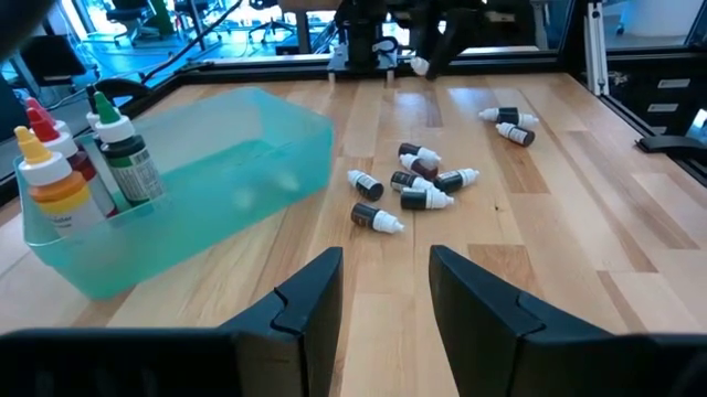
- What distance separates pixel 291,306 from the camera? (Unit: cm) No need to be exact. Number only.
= 7
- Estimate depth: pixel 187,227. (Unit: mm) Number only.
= 289
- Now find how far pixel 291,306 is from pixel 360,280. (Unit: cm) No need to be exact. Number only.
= 21
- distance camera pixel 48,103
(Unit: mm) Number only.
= 3070
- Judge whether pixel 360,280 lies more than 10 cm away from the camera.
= Yes
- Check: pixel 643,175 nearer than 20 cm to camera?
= No
